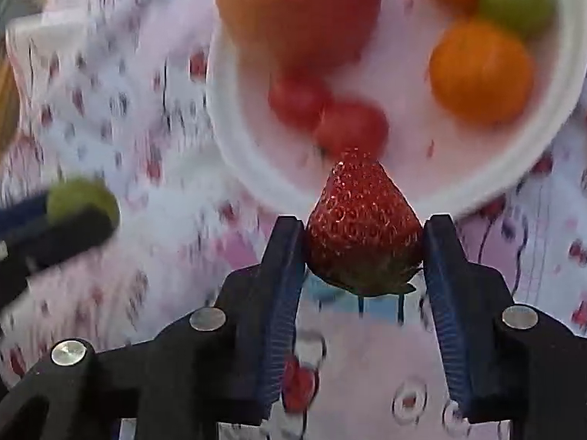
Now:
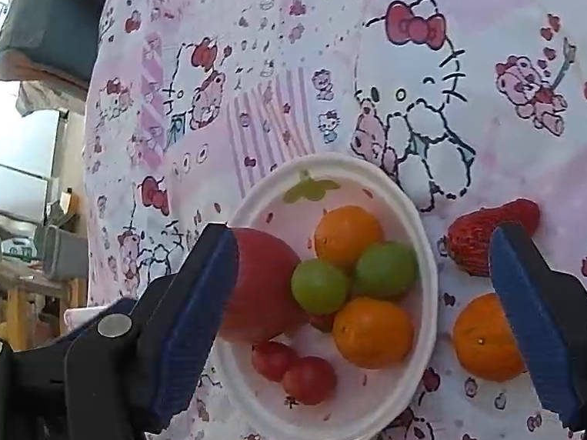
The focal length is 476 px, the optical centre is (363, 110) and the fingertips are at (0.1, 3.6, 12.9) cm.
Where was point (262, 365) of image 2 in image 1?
[283, 104]
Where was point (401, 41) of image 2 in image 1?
out of view
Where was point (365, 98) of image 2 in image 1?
out of view
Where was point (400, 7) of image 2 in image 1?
out of view
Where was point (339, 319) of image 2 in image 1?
[452, 37]
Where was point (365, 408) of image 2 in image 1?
[428, 186]
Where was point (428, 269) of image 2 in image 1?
[583, 12]
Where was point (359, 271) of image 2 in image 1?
out of view
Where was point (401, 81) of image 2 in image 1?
out of view
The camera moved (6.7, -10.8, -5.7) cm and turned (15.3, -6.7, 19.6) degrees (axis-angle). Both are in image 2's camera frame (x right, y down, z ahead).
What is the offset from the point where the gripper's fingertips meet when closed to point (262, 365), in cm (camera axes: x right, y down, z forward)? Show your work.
Same point in image 1: (283, 104)
Lens distortion: too large to triangulate
Estimated depth: about 28.3 cm
Right of the camera: about -6.8 cm
Down from the camera: about 17.3 cm
From the fingertips = (right, down, depth) - fingertips = (-6.8, 17.3, 28.3) - (0.1, 3.6, 12.9) = (-6.9, 13.7, 15.4) cm
Would the fingertips close on that exact spot? no
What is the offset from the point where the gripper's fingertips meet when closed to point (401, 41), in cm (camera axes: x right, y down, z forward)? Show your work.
Same point in image 1: out of view, so can't triangulate
Estimated depth: about 29.9 cm
Right of the camera = (x - centre x) * depth / focal length = (401 - 363) * 29.9 / 476 = 2.4 cm
Down from the camera = (y - centre y) * depth / focal length = (41 - 110) * 29.9 / 476 = -4.3 cm
From the fingertips = (right, down, depth) - fingertips = (2.4, -4.3, 29.9) - (0.1, 3.6, 12.9) = (2.3, -7.9, 17.0) cm
Would the fingertips close on that exact spot? no
